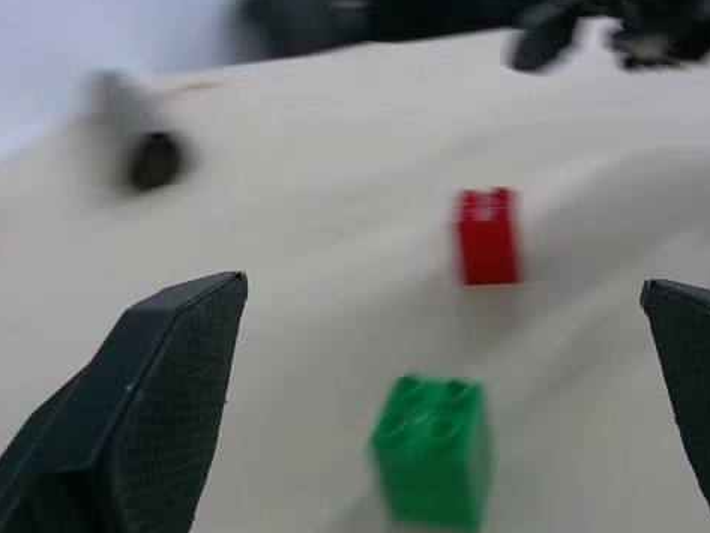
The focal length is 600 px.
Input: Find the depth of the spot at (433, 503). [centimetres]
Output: about 19.3 centimetres
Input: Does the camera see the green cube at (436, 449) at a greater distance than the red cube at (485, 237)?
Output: no
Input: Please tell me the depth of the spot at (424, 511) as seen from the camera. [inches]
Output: about 7.7 inches
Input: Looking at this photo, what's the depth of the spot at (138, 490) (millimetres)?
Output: about 65 millimetres
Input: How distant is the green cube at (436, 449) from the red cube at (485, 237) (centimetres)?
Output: about 14.5 centimetres
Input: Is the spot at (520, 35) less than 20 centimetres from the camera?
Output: no
